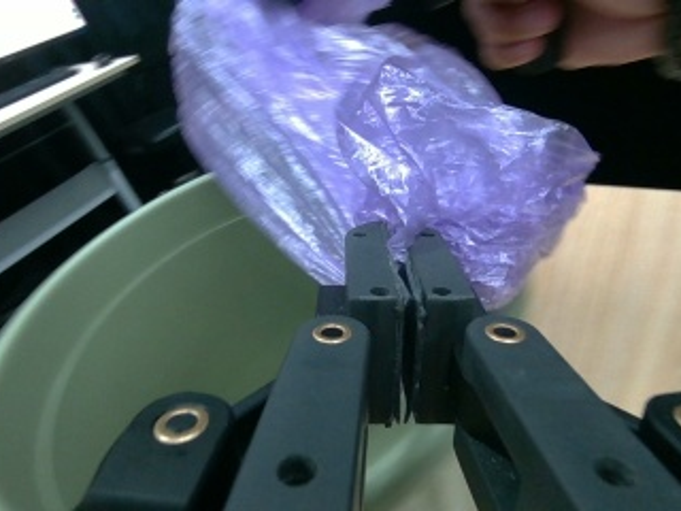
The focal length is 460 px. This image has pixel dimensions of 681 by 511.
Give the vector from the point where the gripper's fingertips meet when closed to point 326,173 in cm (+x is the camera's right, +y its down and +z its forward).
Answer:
(-1.7, -3.4, 3.9)

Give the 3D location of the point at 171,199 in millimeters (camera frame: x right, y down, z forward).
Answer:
(-95, -32, 262)

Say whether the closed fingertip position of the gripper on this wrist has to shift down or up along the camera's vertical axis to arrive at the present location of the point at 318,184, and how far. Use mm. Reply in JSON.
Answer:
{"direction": "up", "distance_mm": 31}

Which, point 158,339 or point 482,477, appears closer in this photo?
point 482,477

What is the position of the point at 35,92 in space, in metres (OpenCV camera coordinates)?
(-0.972, -0.519, 1.489)

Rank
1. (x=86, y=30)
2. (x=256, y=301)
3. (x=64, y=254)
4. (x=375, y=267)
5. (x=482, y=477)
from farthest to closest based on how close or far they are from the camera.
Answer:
1. (x=64, y=254)
2. (x=86, y=30)
3. (x=256, y=301)
4. (x=375, y=267)
5. (x=482, y=477)

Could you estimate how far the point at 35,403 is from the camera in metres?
0.191

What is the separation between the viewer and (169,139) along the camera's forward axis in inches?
71.84

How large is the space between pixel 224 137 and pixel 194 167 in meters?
2.228

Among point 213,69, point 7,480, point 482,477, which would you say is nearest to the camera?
point 482,477

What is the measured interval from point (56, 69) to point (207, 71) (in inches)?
75.98

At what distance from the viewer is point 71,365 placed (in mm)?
217

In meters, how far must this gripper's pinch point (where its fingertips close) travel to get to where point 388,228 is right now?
0.022

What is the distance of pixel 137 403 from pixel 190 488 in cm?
22.2

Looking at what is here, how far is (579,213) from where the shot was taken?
447 mm

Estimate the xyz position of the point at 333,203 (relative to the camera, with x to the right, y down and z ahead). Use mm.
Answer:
(-2, -16, 146)

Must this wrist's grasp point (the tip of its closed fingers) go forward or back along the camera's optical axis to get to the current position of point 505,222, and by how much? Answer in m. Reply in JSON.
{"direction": "forward", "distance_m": 0.029}

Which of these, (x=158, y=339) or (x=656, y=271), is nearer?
(x=158, y=339)

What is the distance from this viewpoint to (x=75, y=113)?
177.5 centimetres

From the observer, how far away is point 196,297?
281mm

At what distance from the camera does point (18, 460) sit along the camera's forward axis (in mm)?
163

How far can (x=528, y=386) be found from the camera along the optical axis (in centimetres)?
6.2

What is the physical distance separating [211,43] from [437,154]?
0.375ft

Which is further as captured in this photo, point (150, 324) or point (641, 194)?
point (641, 194)

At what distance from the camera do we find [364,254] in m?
0.103

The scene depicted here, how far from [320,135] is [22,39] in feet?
6.696

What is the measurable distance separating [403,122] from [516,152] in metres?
0.039
